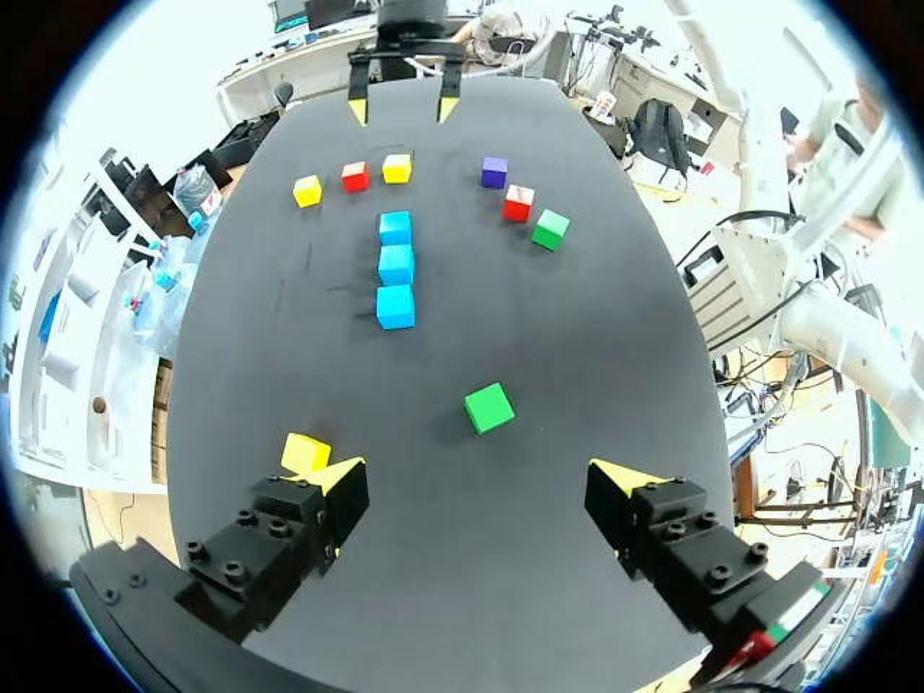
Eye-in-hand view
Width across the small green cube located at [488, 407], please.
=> ~31 mm
